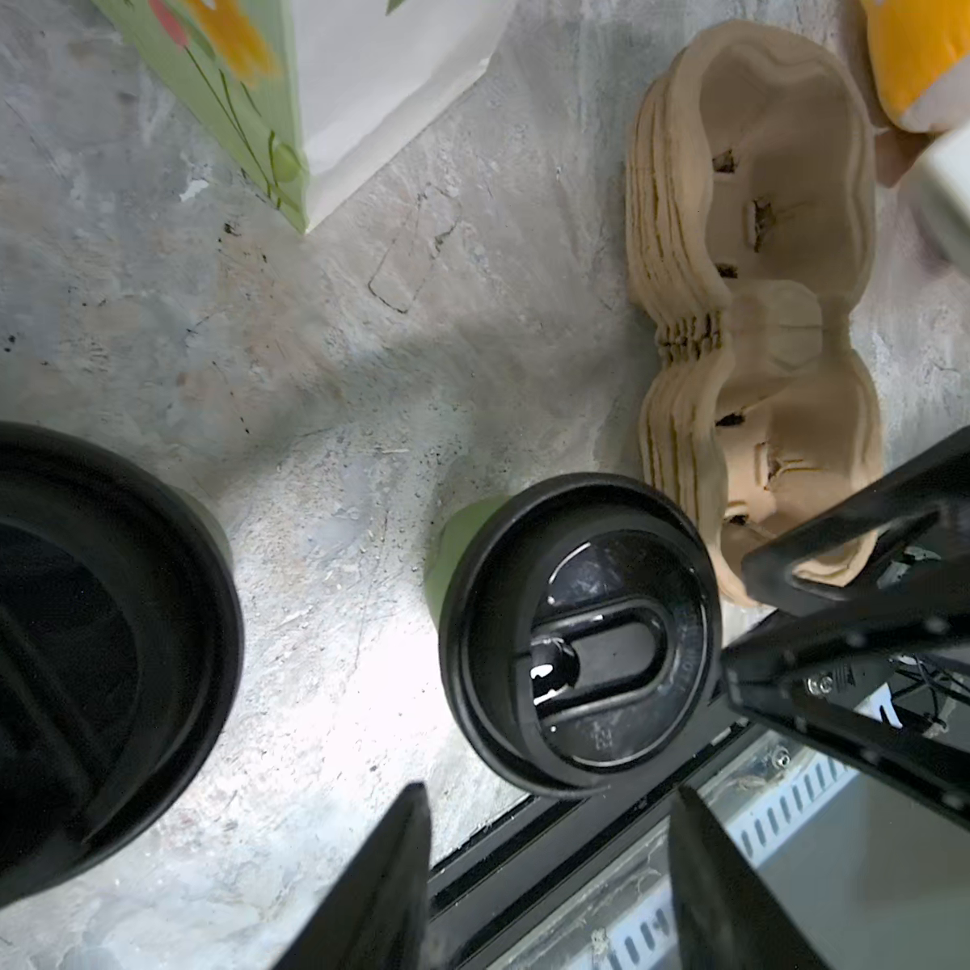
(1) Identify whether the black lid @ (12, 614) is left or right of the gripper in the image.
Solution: left
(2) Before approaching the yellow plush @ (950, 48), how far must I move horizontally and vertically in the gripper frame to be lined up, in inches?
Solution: right by 8.5 inches, up by 6.2 inches
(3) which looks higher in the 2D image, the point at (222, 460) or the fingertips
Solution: the point at (222, 460)
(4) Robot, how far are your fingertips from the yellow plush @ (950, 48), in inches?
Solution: 15.6 inches
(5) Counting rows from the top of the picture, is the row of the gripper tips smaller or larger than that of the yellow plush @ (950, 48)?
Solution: larger
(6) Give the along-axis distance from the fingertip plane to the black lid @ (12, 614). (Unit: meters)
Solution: 0.018 meters
